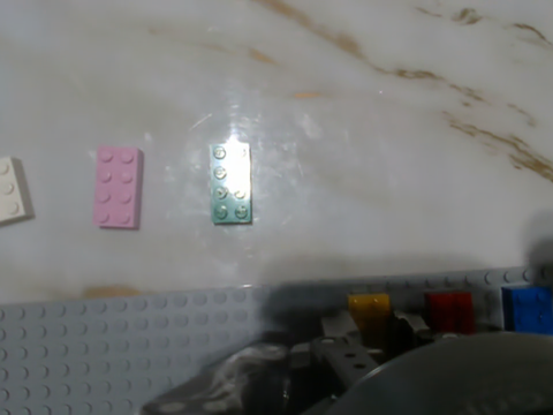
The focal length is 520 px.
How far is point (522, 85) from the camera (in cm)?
22.3
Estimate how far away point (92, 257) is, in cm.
21.3
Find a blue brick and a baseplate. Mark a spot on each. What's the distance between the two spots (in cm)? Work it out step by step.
Blue brick: pixel (527, 301), depth ≈ 20.6 cm
Baseplate: pixel (83, 356), depth ≈ 20.7 cm
Gap in the image plane ≈ 17.6 cm
Depth gap = 20.7 − 20.6 = 0.1 cm
Straight-line distance = √(gap in the image plane² + depth gap²) = √(17.6² + 0.1²) = 17.6 cm
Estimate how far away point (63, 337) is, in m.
0.208
